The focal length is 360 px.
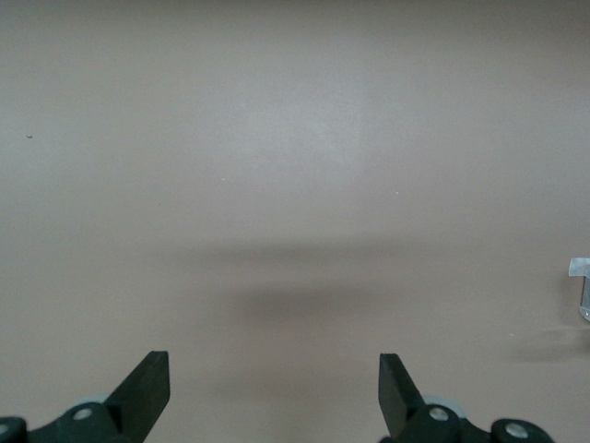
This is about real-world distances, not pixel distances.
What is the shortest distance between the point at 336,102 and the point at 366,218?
0.183m

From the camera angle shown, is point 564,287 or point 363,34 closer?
point 363,34

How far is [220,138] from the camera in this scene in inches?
21.63

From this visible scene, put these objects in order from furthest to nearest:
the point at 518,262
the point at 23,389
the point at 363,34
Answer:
1. the point at 23,389
2. the point at 518,262
3. the point at 363,34

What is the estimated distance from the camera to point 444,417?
10.2 centimetres

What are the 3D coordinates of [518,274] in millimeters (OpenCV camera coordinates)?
(356, 79, 572)

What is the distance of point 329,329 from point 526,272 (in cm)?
33.2

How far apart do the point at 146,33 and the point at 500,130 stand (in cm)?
55.5

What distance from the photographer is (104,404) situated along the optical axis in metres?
0.114

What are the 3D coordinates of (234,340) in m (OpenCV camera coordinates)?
(-0.105, 0.190, 0.592)

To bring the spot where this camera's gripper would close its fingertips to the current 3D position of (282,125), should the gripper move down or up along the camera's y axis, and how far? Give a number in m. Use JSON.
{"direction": "up", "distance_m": 0.215}

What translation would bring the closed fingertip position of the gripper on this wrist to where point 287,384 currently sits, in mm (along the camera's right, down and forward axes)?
(-8, 206, 437)

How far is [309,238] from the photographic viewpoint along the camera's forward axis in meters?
0.568

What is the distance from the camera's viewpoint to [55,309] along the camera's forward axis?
1.933ft

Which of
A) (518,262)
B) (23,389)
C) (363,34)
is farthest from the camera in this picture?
(23,389)

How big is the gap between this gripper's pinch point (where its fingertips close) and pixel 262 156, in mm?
425

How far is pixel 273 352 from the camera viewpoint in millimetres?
594

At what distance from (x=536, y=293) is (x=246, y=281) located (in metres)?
0.472

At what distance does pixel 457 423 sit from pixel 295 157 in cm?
48.2

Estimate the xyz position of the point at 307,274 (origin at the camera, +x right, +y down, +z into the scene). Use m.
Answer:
(0.015, 0.079, 0.576)

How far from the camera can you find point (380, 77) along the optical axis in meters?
0.534

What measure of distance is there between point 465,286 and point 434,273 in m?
0.055

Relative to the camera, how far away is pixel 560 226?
0.561 metres

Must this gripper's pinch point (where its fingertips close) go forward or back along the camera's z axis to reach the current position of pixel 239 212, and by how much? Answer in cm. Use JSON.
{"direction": "forward", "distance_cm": 40.0}

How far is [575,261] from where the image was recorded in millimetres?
568

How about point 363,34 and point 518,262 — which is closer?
point 363,34

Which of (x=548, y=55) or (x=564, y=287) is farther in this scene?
(x=564, y=287)
